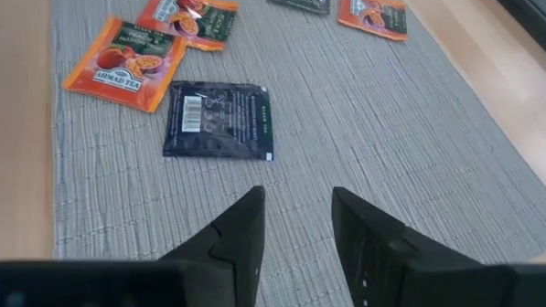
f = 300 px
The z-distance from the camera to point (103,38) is 23 cm.
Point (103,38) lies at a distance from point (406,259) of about 26 cm.
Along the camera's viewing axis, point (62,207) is 17 cm out.
